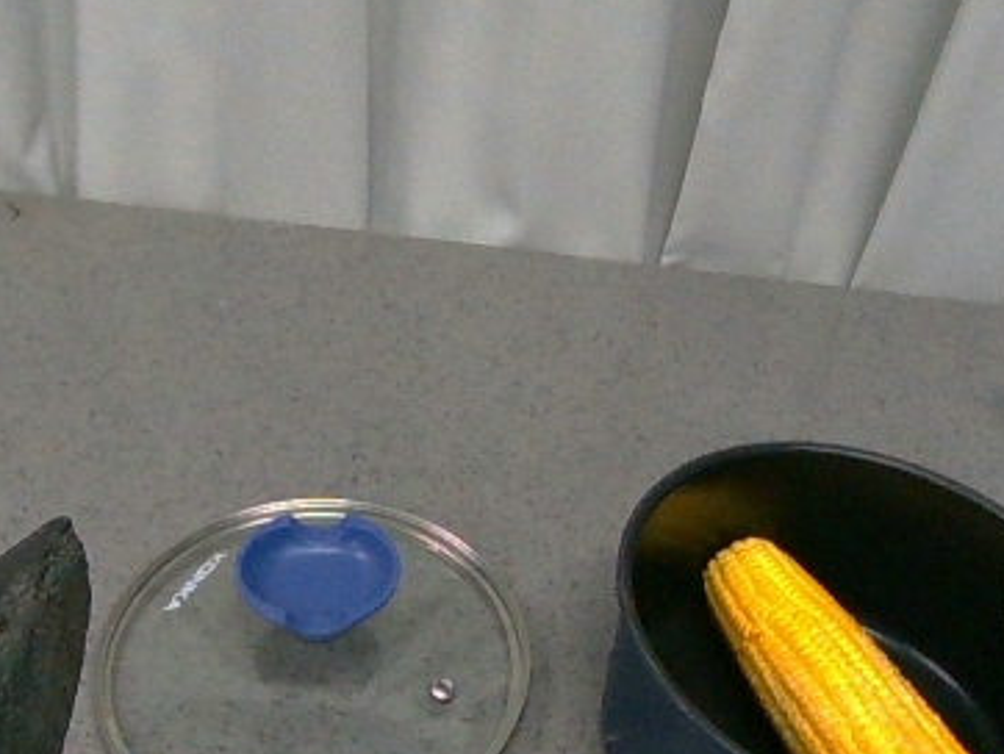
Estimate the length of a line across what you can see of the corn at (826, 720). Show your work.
Physical span ≈ 4.6 cm
Edges: (791, 751), (892, 665)
Span in the image = √((892 − 791)² + (751 − 665)²) = 133 px
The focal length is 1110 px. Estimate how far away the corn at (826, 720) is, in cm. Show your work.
Depth = focal length × physical span ÷ span in the image = 1110 × 4.6 ÷ 133 = 38.4 cm
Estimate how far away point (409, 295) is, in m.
0.683
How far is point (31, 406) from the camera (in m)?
0.573
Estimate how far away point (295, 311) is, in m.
0.660
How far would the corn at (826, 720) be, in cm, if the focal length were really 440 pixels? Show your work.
Depth = focal length × physical span ÷ span in the image = 440 × 4.6 ÷ 133 = 15.2 cm
